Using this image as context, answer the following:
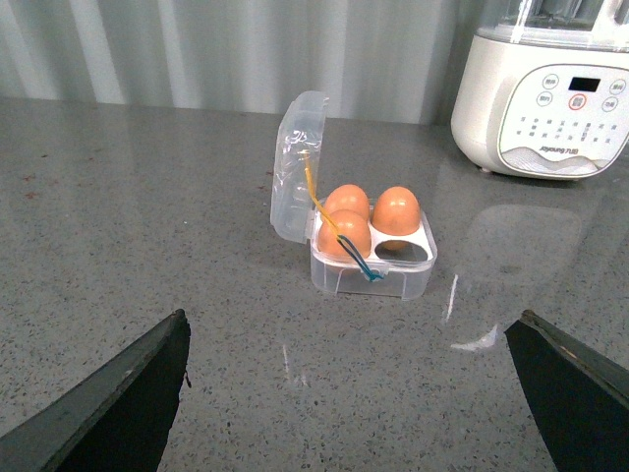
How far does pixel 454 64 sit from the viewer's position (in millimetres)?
691

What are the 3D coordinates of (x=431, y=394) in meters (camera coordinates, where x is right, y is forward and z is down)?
(0.072, 0.239, 0.093)

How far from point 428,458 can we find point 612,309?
0.721 feet

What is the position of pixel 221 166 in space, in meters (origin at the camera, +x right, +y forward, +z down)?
(-0.123, 0.523, -0.100)

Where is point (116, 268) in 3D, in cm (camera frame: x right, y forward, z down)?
(-16.6, 32.8, 2.3)

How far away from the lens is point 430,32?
2.192 ft

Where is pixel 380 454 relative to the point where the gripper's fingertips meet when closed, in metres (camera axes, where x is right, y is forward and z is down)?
(0.027, 0.105, 0.091)

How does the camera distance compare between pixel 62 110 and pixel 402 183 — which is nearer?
pixel 402 183

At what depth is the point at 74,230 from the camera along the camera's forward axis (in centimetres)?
37.5

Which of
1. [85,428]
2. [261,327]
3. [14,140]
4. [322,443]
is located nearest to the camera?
[85,428]

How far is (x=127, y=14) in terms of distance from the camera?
68.0 cm

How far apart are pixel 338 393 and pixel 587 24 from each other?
0.53 m

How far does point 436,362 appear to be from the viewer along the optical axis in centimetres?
26.0

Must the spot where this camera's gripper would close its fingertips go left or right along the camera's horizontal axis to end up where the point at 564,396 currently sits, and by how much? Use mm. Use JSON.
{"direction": "right", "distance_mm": 44}

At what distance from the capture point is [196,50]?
0.71 metres

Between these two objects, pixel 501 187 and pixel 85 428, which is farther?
pixel 501 187

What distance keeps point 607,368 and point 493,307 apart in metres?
0.25

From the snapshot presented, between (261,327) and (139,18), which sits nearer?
(261,327)

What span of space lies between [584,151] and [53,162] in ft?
2.21

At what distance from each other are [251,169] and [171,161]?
0.363 feet

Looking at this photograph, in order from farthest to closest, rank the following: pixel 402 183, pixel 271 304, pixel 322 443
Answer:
pixel 402 183
pixel 271 304
pixel 322 443

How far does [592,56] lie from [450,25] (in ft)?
0.96

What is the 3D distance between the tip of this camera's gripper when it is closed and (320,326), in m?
0.18

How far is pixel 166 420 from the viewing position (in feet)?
0.29

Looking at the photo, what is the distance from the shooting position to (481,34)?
515 mm

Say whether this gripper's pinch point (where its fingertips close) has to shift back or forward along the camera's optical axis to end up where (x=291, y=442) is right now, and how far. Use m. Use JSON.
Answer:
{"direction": "forward", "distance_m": 0.108}

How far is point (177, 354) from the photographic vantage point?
0.09 meters
